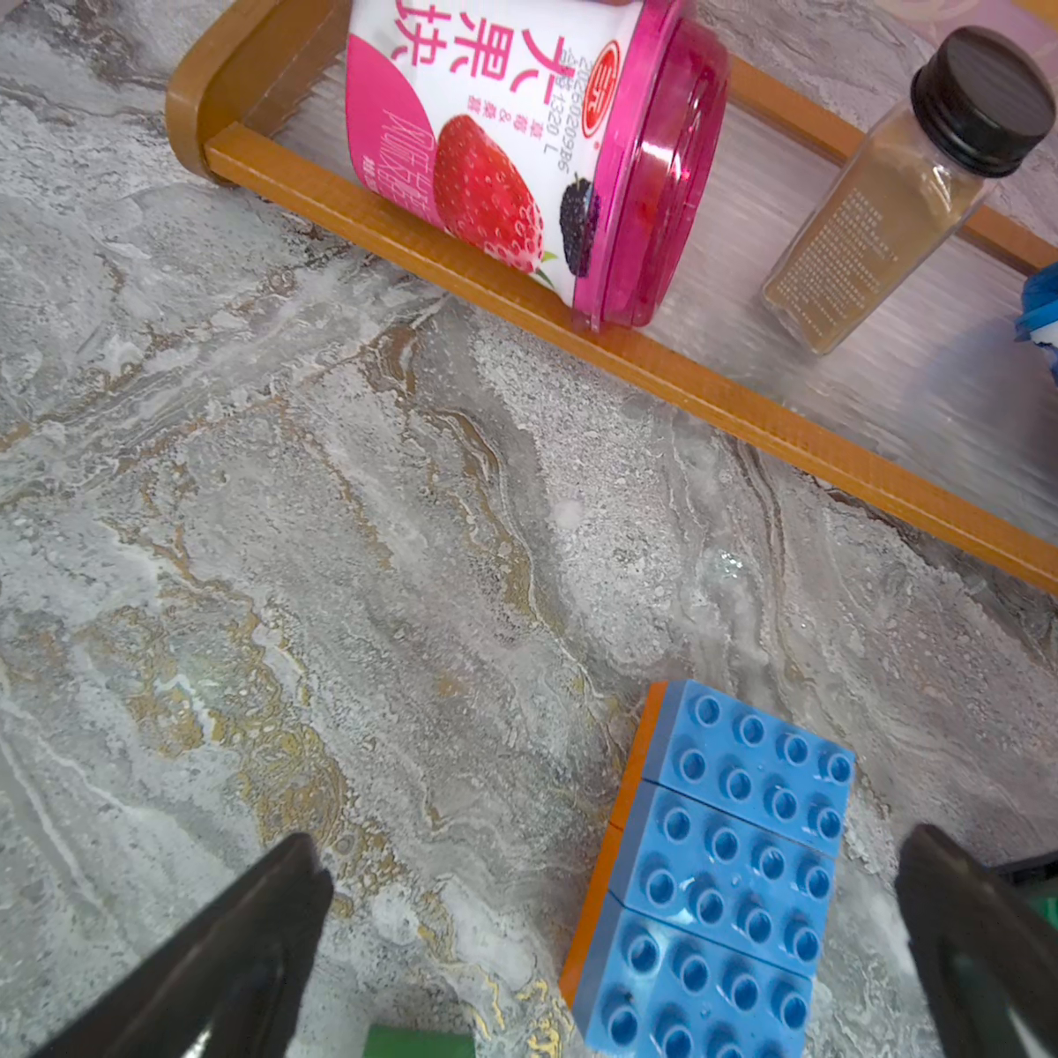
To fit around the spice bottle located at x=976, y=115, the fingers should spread 4.1 cm.
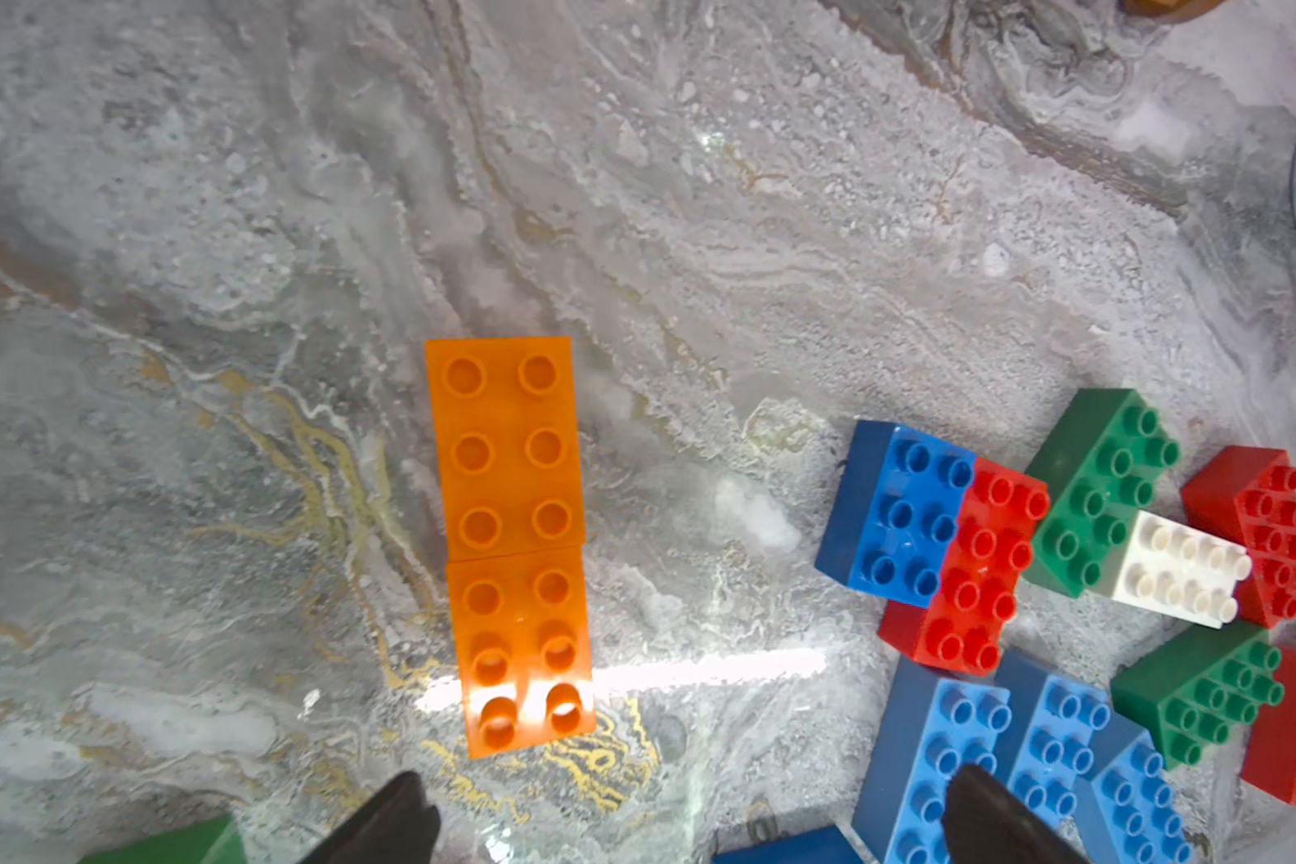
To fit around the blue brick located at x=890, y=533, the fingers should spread 3.6 cm.
